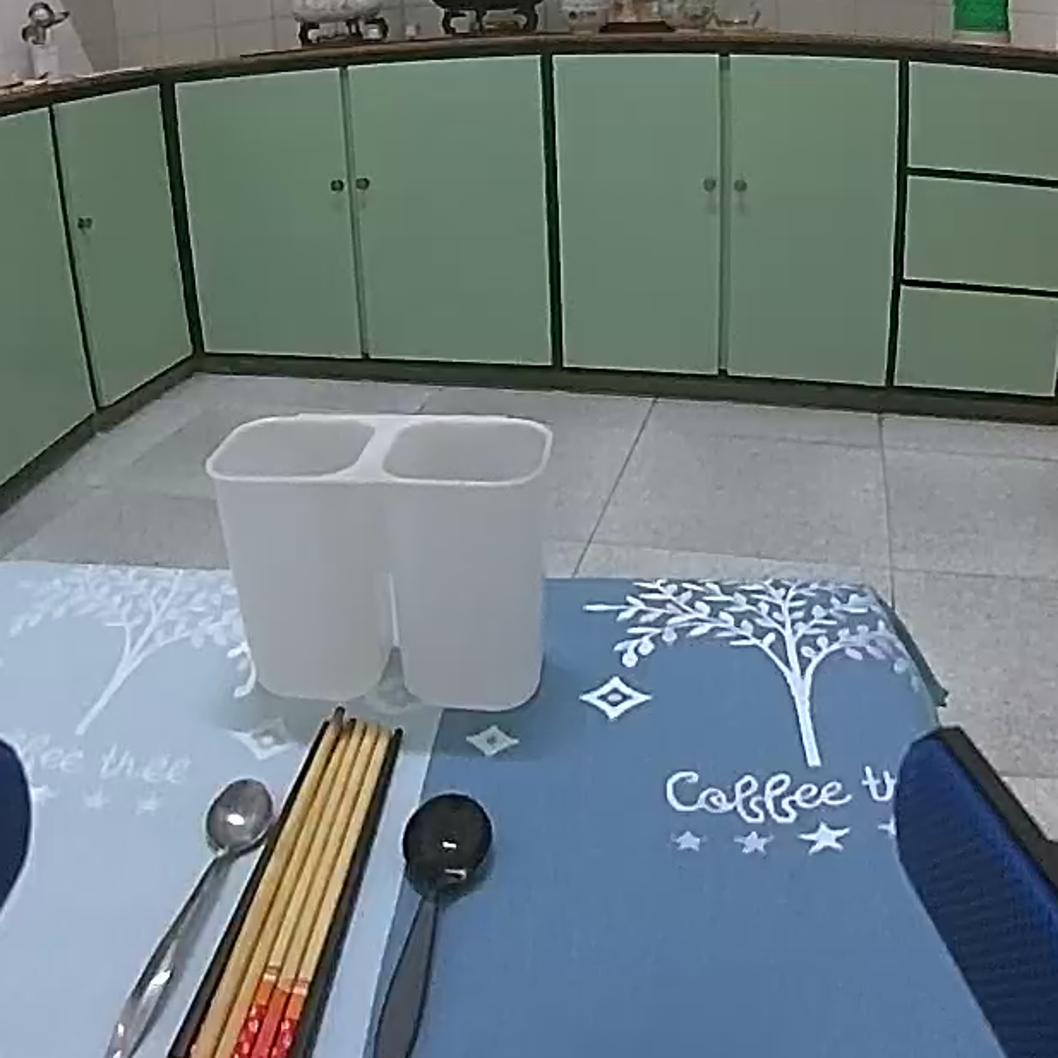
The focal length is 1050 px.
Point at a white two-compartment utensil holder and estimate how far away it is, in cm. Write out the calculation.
Pixel: (369, 532)
Opposite edges: (228, 551), (543, 565)
Size in the image = sqrt((543 - 228)^2 + (565 - 551)^2) = 315 px
Physical size: about 14.4 cm
Depth = focal length * physical size / size in the image = 1050 * 14.4 / 315 = 48.0 cm
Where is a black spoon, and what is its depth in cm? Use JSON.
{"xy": [444, 842], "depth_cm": 39.0}
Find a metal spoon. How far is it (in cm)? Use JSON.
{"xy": [235, 818], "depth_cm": 41.5}
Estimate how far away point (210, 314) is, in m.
2.595
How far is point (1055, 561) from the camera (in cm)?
151.7
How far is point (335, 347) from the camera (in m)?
2.515
